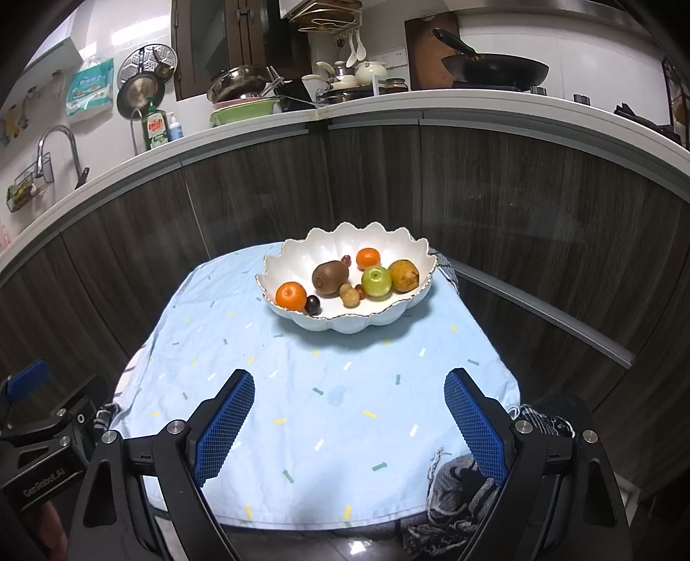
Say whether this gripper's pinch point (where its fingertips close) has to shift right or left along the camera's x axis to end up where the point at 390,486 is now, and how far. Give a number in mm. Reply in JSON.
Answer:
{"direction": "right", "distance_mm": 37}

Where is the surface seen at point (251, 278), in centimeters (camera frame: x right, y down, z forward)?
(-20.5, -3.9, 53.5)

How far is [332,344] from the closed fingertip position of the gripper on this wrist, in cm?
23.8

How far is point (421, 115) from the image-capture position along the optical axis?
0.47m

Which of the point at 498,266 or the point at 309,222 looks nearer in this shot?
the point at 498,266

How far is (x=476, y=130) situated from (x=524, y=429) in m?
0.52

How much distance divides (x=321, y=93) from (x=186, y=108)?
2.222 feet

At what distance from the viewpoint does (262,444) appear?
0.24m

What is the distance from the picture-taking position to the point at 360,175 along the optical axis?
27.90 inches

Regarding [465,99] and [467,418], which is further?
[465,99]

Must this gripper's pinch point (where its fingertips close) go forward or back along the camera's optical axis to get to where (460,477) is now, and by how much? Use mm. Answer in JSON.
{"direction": "forward", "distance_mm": 35}

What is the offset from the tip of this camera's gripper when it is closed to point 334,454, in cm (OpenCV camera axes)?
(-1.5, 12.1, 10.4)

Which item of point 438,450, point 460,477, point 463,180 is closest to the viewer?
point 460,477

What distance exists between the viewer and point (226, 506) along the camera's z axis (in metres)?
0.18

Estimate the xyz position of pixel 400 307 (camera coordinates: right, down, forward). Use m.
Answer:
(0.062, 0.012, 0.316)

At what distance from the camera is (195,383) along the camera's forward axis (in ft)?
1.04

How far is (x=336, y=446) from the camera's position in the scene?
24.0 centimetres

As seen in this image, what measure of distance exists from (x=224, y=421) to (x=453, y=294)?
39.5 cm

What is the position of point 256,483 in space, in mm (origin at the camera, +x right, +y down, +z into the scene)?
(-92, 186, 207)

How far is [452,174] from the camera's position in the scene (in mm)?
485

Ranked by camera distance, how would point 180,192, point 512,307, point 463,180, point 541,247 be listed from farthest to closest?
point 180,192 > point 512,307 > point 463,180 > point 541,247

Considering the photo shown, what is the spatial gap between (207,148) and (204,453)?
741 mm

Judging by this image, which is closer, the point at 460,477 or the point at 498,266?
the point at 460,477

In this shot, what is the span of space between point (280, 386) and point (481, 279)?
48.0 cm

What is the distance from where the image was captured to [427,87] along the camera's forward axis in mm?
841

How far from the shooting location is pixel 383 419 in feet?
0.86

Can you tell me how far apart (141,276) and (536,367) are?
1.06 m
